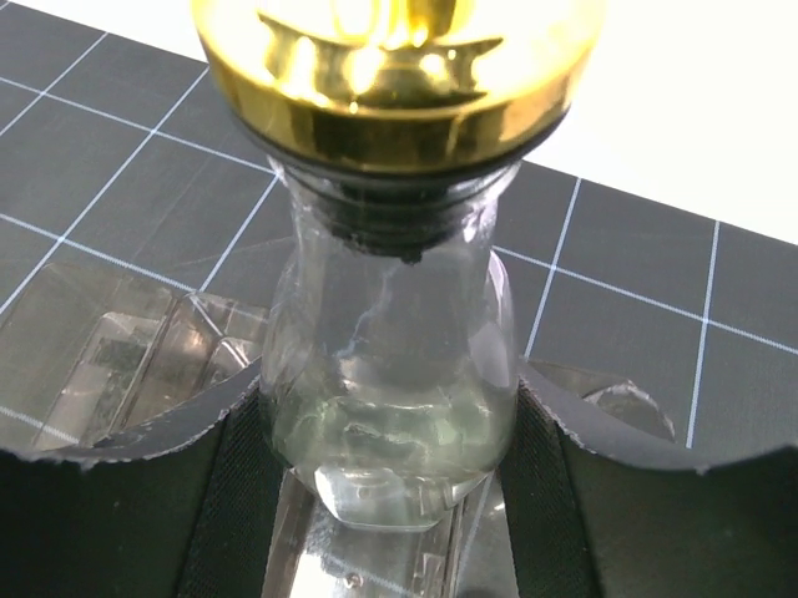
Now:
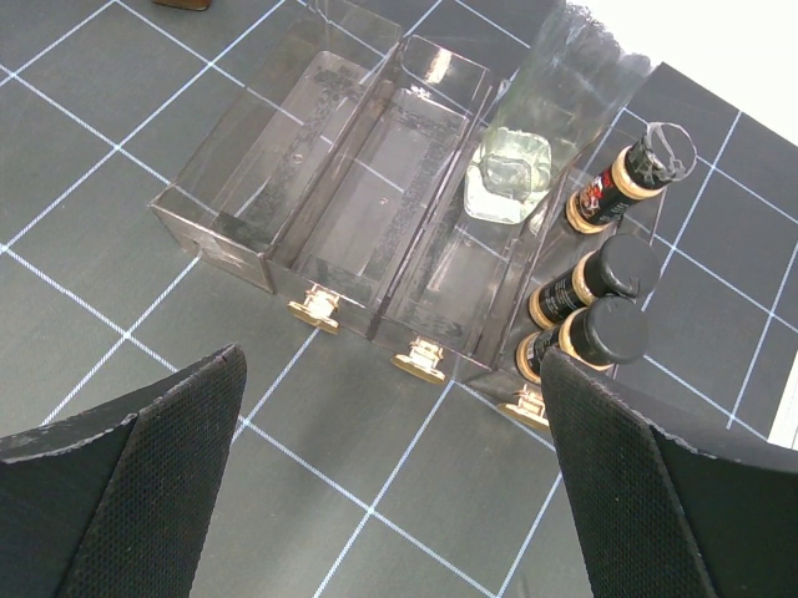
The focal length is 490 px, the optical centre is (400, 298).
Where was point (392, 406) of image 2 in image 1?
out of view
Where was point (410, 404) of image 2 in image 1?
out of view
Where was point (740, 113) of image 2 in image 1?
[718, 225]
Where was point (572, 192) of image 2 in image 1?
hidden
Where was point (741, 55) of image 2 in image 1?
[693, 156]
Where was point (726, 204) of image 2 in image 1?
[743, 377]
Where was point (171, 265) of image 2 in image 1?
out of view
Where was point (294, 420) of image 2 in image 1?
out of view
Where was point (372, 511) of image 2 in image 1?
out of view
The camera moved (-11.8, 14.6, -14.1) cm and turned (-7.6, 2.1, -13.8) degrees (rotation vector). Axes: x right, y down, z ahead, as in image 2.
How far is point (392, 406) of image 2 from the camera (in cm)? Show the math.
In image 1: out of view, so can't triangulate
Depth ≈ 35.3 cm
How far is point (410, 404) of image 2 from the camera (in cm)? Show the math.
In image 1: out of view, so can't triangulate
Depth ≈ 35.5 cm
